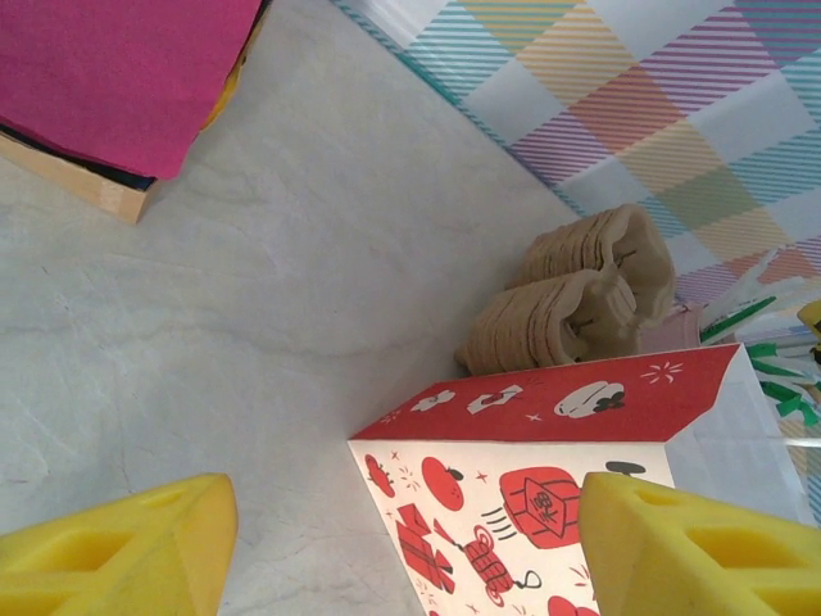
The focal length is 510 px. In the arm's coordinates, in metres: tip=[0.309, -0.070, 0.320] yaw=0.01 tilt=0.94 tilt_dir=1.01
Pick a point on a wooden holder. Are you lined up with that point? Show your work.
Wooden holder: pixel (77, 180)
Going straight down, the gripper lands at: (130, 475)
Offset right in the image ~ -0.060 m
Offset up in the image ~ 0.177 m
Image right, in the arm's axes = (cos(yaw), sin(yaw)) = (cos(0.01), sin(0.01)) = (1.000, 0.010)
Image up, in the arm's axes = (-sin(yaw), cos(yaw)) = (-0.010, 1.000)
Move = offset right * image right + offset up * image up = -0.060 * (1.000, 0.010) + 0.177 * (-0.010, 1.000) = (-0.062, 0.176) m
New position = tip + move = (0.309, -0.070) + (-0.062, 0.176) = (0.247, 0.106) m
Length of the move = sqrt((-0.062)**2 + 0.176**2) = 0.187 m
Lined up (within 0.02 m)? 0.187 >= 0.02, so no
